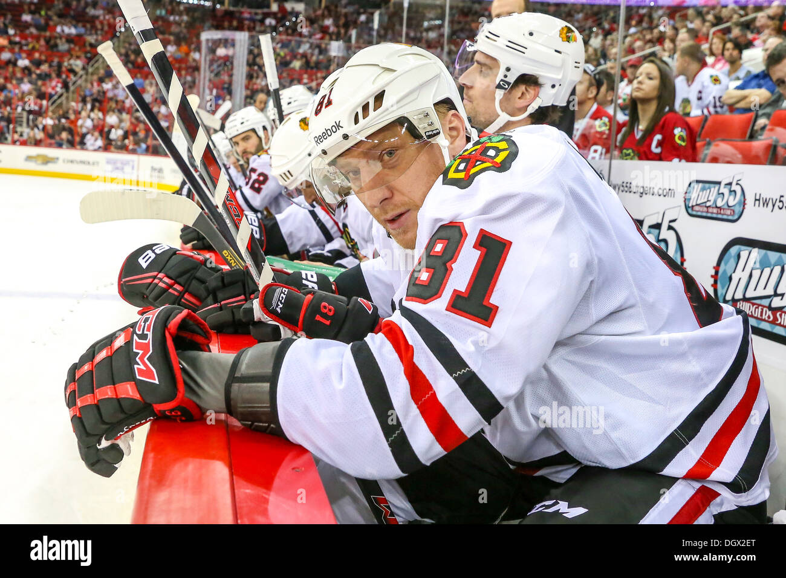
**What's the distance to the point at x=768, y=338 from the camera position in m? Number only.**
2.34

**What's the camera depth reading for the black hockey glove at pixel x=131, y=382 in m? Number only.**
1.28

**distance camera the stick shaft at pixel x=169, y=146
(Unit: m) Number only.**
1.76

